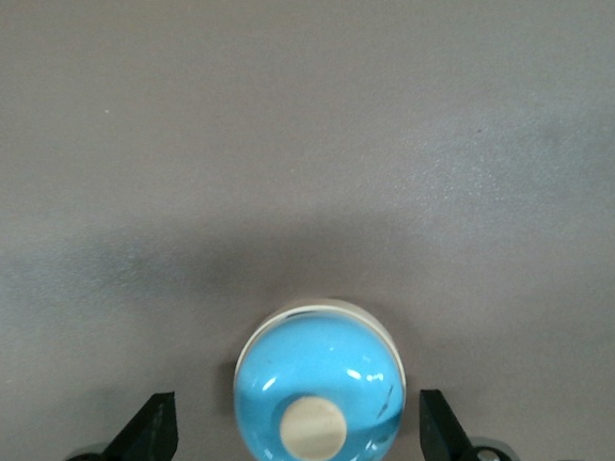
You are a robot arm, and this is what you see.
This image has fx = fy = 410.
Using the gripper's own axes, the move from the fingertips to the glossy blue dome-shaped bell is 0.4in right, 0.9in up and 1.3in back.
